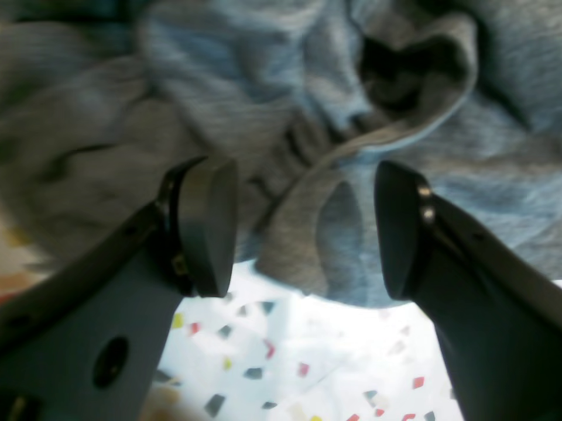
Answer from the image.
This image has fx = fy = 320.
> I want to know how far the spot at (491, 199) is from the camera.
Approx. 13.7 centimeters.
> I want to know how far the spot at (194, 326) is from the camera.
Approx. 16.6 centimeters.
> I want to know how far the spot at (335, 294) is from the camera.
Approx. 15.1 centimeters.
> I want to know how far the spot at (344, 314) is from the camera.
Approx. 17.6 centimeters.
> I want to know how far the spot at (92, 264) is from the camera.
Approx. 7.1 centimeters.
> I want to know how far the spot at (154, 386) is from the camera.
Approx. 16.5 centimeters.
